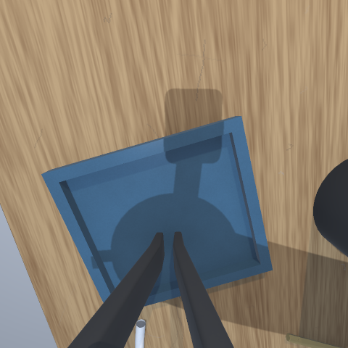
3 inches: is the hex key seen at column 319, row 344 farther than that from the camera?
yes
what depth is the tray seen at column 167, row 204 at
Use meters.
0.142
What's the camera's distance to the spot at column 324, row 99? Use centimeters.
12.8
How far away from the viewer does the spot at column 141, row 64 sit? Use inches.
4.8
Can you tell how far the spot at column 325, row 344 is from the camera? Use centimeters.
17.7
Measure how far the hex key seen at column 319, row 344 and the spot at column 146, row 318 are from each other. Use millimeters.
141
